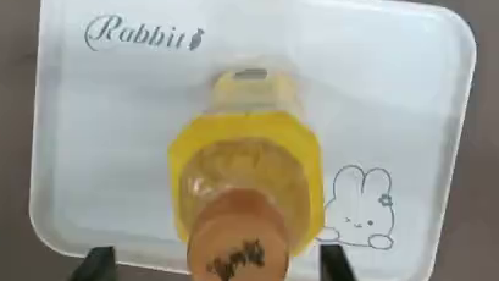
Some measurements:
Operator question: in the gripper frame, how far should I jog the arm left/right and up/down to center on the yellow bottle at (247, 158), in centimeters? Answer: 0.9 centimeters to the right and 2.9 centimeters up.
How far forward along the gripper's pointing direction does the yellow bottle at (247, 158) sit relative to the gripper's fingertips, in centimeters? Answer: 1.8 centimeters.
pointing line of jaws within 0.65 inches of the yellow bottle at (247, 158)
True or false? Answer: False.
